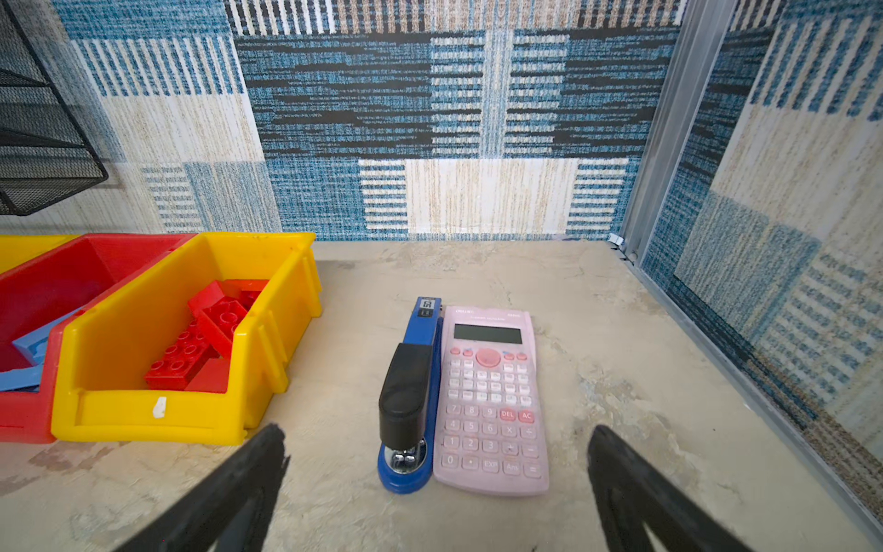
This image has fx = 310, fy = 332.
The red legos @ (201, 345), the pink calculator @ (490, 402): which is nearer to the fingertips? Answer: the pink calculator
How far must I push the gripper forward so the fingertips line up with the blue stapler @ (410, 396)? Roughly is fine. Say it as you would aloud. Answer: seven centimetres
Does reaching the blue stapler @ (410, 396) mean moving the hand left or right? Answer: left
